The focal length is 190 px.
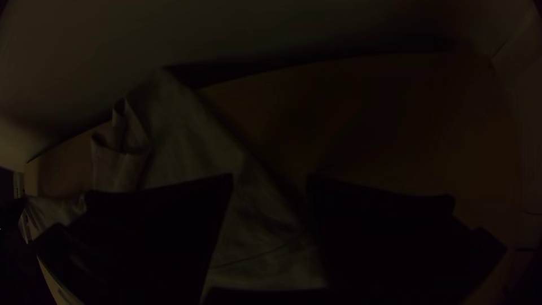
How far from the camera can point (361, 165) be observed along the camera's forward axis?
0.11 metres

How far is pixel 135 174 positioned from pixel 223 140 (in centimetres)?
6.8

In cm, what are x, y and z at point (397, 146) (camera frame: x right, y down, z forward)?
(8.5, 1.2, 11.0)

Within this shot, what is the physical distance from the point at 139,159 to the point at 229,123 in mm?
68

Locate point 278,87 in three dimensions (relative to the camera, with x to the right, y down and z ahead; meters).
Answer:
(0.006, -0.028, 0.132)

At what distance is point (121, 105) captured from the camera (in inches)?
6.42

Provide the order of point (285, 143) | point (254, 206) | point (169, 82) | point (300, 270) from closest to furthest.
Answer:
point (300, 270) → point (254, 206) → point (285, 143) → point (169, 82)

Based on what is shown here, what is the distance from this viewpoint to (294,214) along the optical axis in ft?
0.30

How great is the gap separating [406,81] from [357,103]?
0.168ft

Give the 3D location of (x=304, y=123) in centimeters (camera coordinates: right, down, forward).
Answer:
(2.2, -0.3, 12.3)

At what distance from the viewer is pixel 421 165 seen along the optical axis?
10.3 centimetres

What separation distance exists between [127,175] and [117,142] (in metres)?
0.07

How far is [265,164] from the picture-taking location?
120mm

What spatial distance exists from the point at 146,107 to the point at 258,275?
0.16 metres

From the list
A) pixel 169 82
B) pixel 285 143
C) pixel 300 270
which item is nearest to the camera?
pixel 300 270

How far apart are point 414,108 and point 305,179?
9.7 cm

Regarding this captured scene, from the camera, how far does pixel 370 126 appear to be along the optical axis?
11.6 centimetres

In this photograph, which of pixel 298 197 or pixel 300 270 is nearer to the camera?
pixel 300 270

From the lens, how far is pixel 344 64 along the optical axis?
13.1 centimetres

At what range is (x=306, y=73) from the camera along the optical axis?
0.13 meters

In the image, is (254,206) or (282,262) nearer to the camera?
(282,262)

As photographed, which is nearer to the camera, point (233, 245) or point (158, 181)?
point (233, 245)

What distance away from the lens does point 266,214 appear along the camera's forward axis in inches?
3.72
